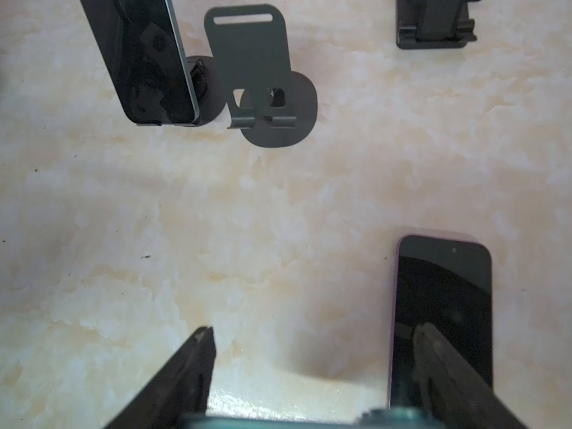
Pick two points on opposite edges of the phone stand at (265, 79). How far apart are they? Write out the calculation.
Physical span ~ 12.1 cm
Endpoints: (246, 5), (282, 146)
Span in pixels = sqrt((282 - 246)**2 + (146 - 5)**2) = 146 px
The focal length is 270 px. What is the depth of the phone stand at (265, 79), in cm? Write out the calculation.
Depth = focal length * physical span / span in pixels = 270 * 12.1 / 146 = 22.4 cm
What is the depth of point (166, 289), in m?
0.245
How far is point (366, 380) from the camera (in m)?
0.208
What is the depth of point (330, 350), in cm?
21.6
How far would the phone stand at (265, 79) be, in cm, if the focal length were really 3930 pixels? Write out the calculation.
Depth = focal length * physical span / span in pixels = 3930 * 12.1 / 146 = 325.7 cm
